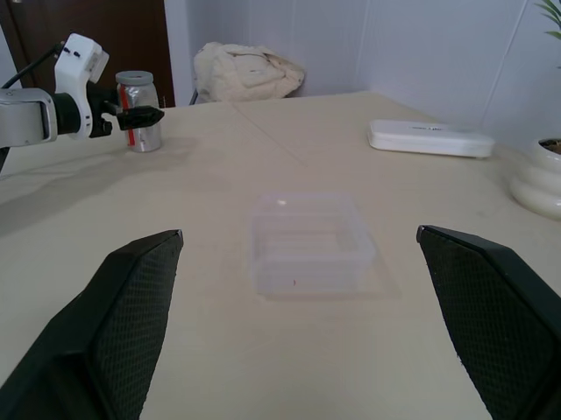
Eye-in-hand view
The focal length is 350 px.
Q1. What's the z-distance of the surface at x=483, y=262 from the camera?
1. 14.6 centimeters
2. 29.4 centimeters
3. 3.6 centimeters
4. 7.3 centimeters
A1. 4. 7.3 centimeters

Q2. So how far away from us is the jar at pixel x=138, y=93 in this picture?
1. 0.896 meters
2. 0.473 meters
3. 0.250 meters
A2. 2. 0.473 meters

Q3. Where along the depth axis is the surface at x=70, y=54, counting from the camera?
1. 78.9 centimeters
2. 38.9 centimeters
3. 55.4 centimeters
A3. 2. 38.9 centimeters

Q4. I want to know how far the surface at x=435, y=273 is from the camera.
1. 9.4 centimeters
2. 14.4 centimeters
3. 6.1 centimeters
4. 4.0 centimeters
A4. 1. 9.4 centimeters

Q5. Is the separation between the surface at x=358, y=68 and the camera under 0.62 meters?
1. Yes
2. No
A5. 2. No

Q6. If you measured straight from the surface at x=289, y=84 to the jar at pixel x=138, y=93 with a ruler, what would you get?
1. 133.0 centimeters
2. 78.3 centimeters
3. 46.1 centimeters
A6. 2. 78.3 centimeters

